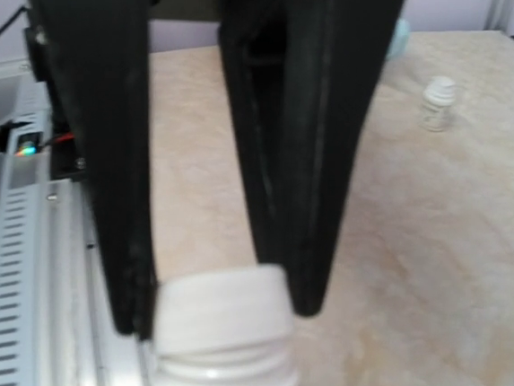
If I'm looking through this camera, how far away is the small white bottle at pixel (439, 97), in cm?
46.9 cm
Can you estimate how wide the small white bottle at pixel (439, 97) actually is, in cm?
3.2 cm
